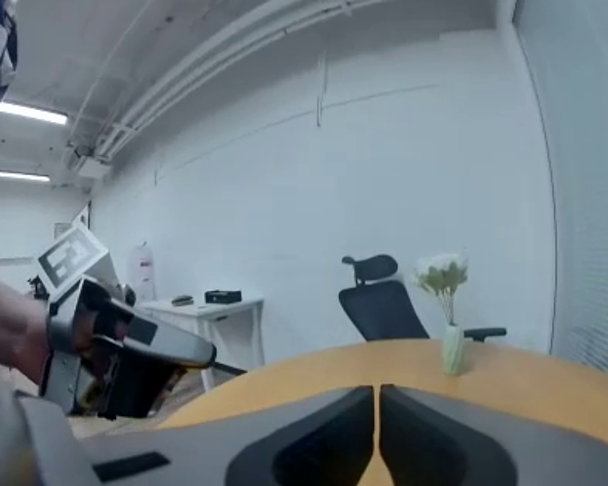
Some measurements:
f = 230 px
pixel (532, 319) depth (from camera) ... 81.8 cm
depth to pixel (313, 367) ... 60.0 cm
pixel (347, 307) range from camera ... 99.6 cm
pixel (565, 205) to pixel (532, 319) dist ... 68.2 cm
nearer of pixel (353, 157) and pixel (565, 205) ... pixel (565, 205)
